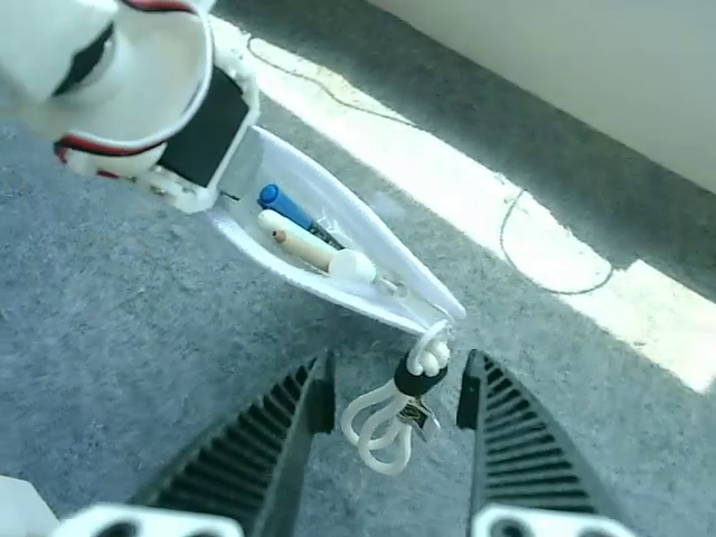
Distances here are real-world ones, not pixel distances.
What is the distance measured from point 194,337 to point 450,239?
0.690ft

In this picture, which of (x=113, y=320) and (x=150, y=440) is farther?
(x=113, y=320)

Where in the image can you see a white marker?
(319,252)

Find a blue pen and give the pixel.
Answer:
[289,208]

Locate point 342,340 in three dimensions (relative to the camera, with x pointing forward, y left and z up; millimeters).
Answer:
(364, 20, -52)

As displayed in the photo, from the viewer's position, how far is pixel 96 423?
0.33 metres

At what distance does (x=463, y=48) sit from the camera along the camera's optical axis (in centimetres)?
51.4

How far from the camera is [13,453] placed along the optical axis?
0.32m

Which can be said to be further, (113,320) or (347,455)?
(113,320)

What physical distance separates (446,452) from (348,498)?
2.74 inches

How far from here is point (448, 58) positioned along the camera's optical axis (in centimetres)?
51.4

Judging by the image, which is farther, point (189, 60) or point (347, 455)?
point (347, 455)

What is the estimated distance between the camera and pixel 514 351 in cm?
36.9

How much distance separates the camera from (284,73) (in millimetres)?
488

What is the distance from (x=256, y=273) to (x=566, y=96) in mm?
332

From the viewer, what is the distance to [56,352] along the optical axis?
347 mm

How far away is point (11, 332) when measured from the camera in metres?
0.35

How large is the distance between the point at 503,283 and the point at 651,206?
6.36 inches

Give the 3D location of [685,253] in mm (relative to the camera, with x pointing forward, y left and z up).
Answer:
(419, -260, 13)
